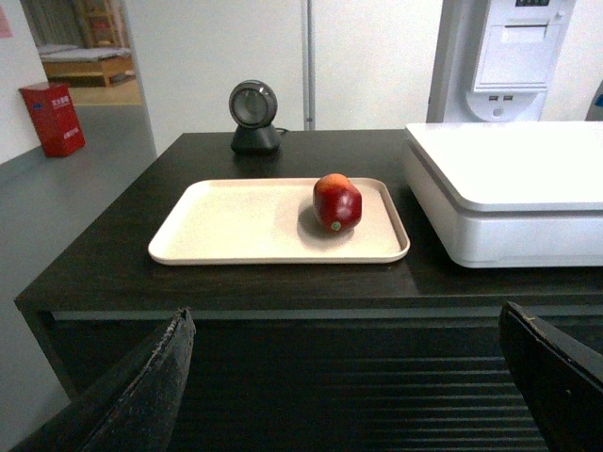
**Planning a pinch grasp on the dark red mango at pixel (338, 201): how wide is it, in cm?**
5.8 cm

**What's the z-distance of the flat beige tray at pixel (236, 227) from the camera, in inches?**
19.5 in

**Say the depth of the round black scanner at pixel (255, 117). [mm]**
720 mm

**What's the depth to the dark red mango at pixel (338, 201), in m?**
0.444 m

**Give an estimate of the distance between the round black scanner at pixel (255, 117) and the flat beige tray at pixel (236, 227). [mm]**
312 mm

